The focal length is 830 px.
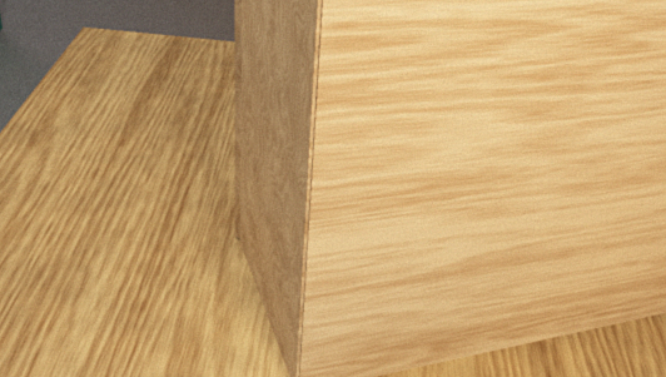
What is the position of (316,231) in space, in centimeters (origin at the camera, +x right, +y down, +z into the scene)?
(-1.5, 3.8, 74.4)

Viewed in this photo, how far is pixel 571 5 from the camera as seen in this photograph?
27.27 inches

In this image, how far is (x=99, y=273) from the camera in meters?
0.995

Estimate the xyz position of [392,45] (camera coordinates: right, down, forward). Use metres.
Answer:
(0.048, -0.115, 0.661)

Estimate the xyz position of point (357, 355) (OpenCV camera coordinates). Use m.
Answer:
(0.026, 0.171, 0.853)

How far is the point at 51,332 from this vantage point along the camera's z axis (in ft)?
2.992

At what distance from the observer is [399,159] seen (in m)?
0.728

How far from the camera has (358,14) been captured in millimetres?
637

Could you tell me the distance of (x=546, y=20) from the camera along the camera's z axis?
69.3 centimetres

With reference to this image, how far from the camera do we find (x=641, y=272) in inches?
36.64

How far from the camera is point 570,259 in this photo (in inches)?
34.55

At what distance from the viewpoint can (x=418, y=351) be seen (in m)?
0.881

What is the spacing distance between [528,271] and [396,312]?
0.152m
